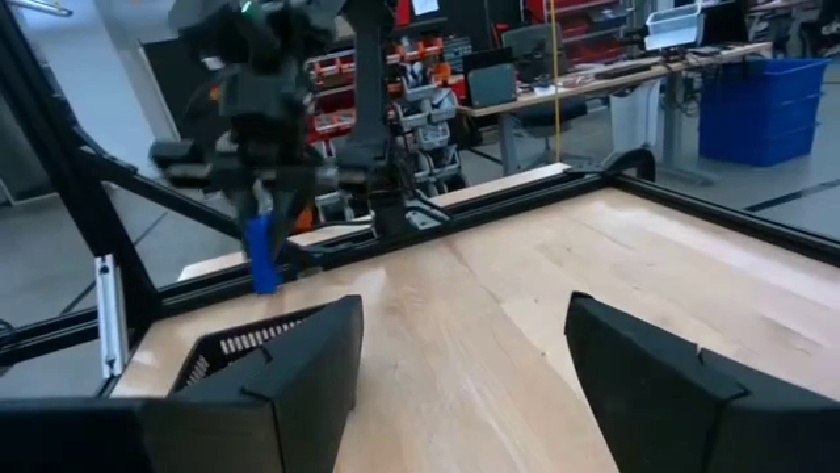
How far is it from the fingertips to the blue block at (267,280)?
~272 millimeters
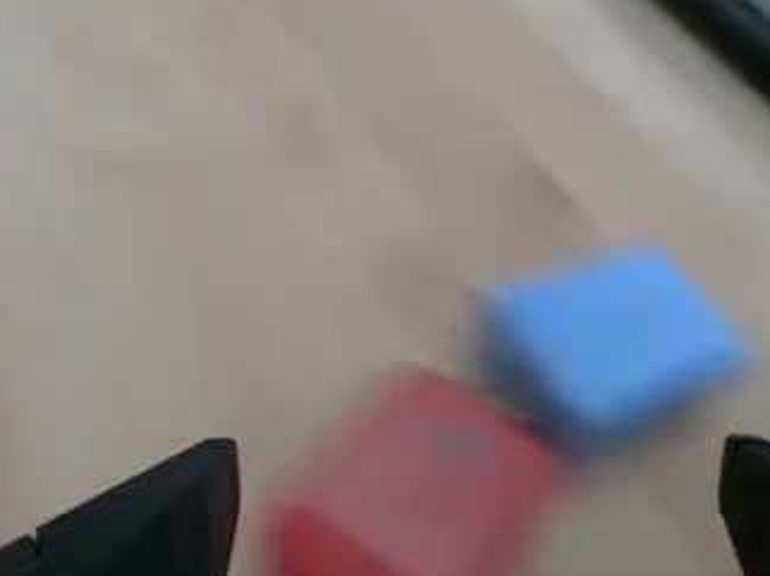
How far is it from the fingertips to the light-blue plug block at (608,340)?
~94 millimeters
